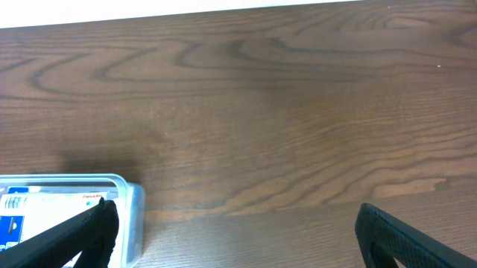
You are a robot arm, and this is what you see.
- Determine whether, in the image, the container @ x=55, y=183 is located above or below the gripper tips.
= above
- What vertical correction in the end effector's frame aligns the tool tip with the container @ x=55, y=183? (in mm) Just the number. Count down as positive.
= 134
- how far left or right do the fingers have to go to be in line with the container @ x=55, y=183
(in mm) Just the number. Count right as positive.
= -257
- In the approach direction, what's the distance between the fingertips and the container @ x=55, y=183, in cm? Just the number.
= 20.5
